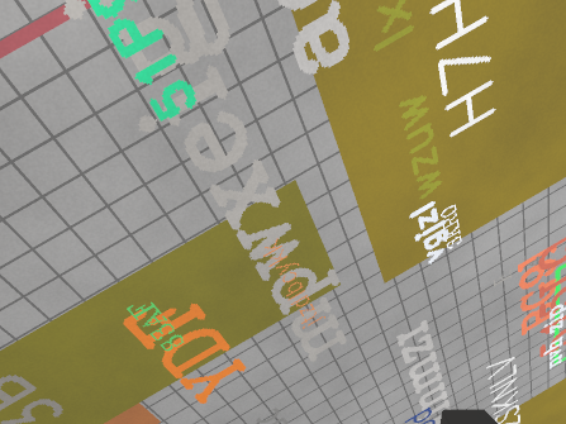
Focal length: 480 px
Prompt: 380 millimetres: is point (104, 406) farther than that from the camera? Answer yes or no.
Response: no

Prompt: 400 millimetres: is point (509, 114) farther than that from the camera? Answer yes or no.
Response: no

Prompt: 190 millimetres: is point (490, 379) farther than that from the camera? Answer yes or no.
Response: yes

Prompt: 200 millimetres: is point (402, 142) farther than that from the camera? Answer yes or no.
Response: no

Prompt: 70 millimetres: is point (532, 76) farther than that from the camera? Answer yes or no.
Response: yes

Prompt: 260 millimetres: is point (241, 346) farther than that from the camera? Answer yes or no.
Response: no

